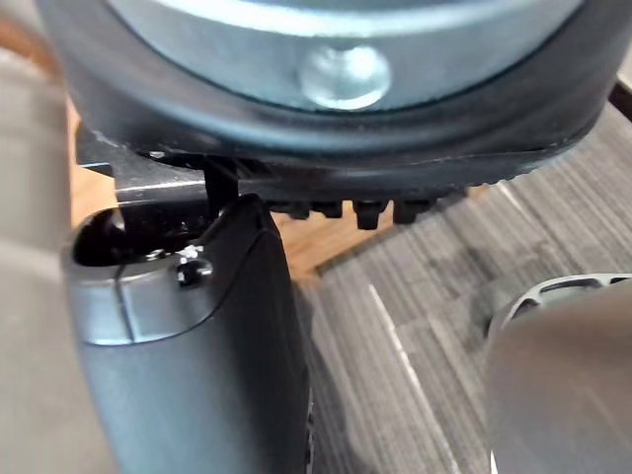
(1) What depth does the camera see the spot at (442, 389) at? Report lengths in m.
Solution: 0.601 m
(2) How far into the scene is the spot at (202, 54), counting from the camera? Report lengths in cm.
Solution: 4.3 cm
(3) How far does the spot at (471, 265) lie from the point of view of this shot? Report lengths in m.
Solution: 0.628 m
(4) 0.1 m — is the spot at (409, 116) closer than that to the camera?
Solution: yes
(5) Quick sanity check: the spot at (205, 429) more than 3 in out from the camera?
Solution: no
